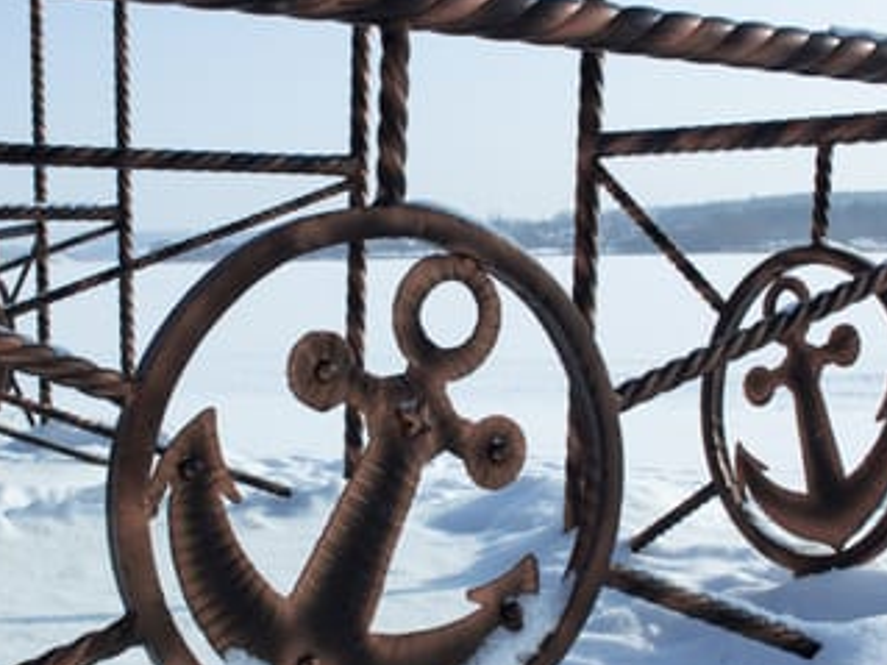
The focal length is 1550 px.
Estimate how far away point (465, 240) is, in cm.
125.5
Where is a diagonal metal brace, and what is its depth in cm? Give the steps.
Location: (713, 610)
Endpoints: (607, 574), (818, 649)
Size in pixels = sqrt((818 - 607)**2 + (649 - 574)**2) = 224 px
Actual size ~ 25.2 cm
Depth = focal length * actual size / size in pixels = 1550 * 25.2 / 224 = 174.4 cm
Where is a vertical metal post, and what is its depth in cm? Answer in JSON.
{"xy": [43, 179], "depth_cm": 448.0}
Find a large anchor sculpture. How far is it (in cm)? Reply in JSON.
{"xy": [365, 513], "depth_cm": 127.0}
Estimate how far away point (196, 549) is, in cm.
120.5
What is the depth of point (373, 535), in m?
1.27
